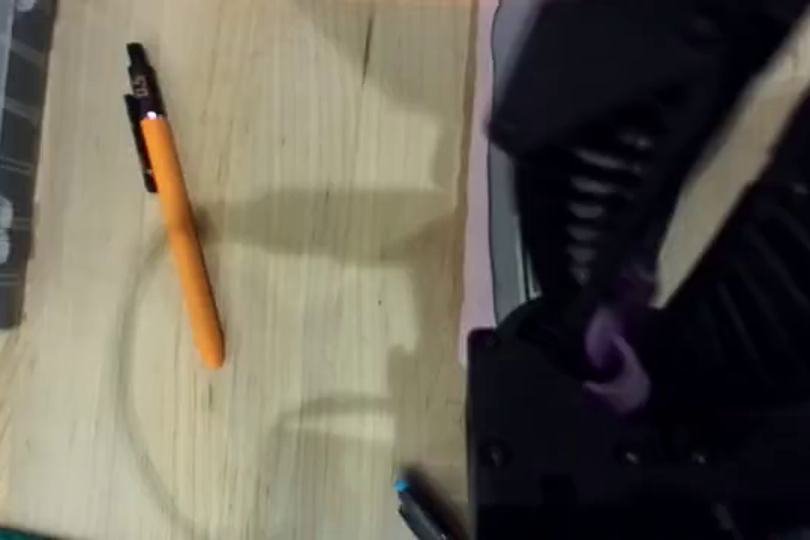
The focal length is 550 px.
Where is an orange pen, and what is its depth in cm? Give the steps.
Position in the image: (177, 225)
Edges: (128, 44), (213, 367)
Apparent span = sqrt((213 - 128)^2 + (367 - 44)^2) = 334 px
Real span: about 14.6 cm
Distance from the camera = focal length * real span / apparent span = 550 * 14.6 / 334 = 24.0 cm
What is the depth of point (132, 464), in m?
0.246
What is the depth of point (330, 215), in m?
0.253
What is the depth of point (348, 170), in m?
0.254
